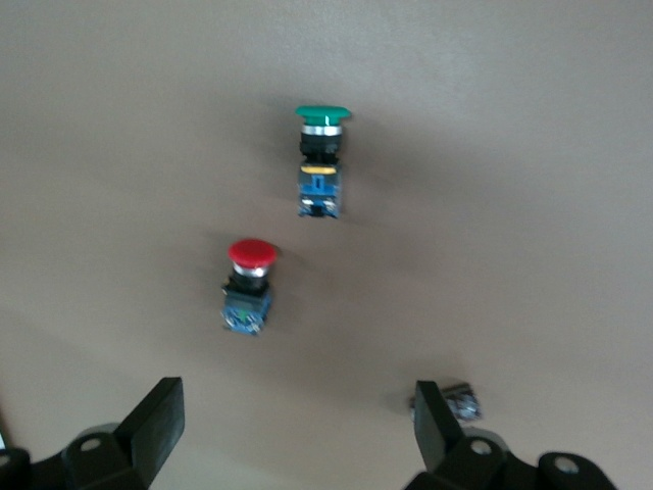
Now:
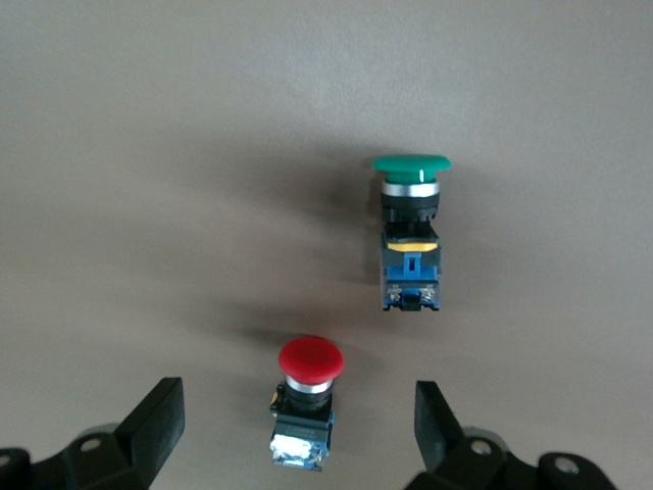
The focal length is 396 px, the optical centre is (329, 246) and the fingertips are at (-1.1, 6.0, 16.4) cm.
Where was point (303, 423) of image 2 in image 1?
[245, 298]
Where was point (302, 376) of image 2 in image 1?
[244, 263]
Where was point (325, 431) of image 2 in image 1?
[261, 306]
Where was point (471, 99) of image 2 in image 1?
[372, 68]
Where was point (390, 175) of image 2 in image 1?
[305, 118]
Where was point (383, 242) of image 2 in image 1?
[299, 167]
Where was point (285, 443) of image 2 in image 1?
[232, 312]
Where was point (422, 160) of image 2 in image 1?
[328, 109]
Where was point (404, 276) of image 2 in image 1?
[313, 191]
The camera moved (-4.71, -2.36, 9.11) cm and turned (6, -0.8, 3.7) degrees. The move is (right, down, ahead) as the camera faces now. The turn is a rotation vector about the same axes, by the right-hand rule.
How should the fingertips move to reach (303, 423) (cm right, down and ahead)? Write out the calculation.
Same point in image 1: (245, 298)
Lens distortion: small
Without the rotation = (245, 298) rotated by (-6, 0.8, -3.7) degrees = (254, 346)
Parallax in y = 346 − 423 = -77 px
Pixels from centre = 346 − 246 = 100 px
Depth = (focal length × move down − pixels from centre × move ahead) ÷ parallax = (396 × (-2.36) − 100 × 9.11) ÷ (-77) = (-934.56 − 911) ÷ (-77) = -1845.56 ÷ (-77) = 24.0 cm
Right of the camera = (x − centre x) × depth ÷ focal length = (303 − 329) × 24.0 ÷ 396 = -1.6 cm
Down from the camera = (y − centre y) × depth ÷ focal length = (423 − 246) × 24.0 ÷ 396 = 10.7 cm
From the fingertips = (right, down, depth) − fingertips = (-1.6, 10.7, 24.0) − (-1.1, 6.0, 16.4) = (-0.5, 4.7, 7.6) cm
Between the fingers? no
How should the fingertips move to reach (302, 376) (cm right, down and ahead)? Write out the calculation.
Same point in image 1: (244, 263)
Lens distortion: small
Without the rotation = (244, 263) rotated by (-6, 0.8, -3.7) degrees = (252, 310)
Parallax in y = 310 − 376 = -66 px
Pixels from centre = 310 − 246 = 64 px
Depth = (focal length × move down − pixels from centre × move ahead) ÷ parallax = (396 × (-2.36) − 64 × 9.11) ÷ (-66) = (-934.56 − 583.04) ÷ (-66) = -1517.6 ÷ (-66) = 23.0 cm
Right of the camera = (x − centre x) × depth ÷ focal length = (302 − 329) × 23.0 ÷ 396 = -1.6 cm
Down from the camera = (y − centre y) × depth ÷ focal length = (376 − 246) × 23.0 ÷ 396 = 7.6 cm
From the fingertips = (right, down, depth) − fingertips = (-1.6, 7.6, 23.0) − (-1.1, 6.0, 16.4) = (-0.5, 1.6, 6.6) cm
Between the fingers? no
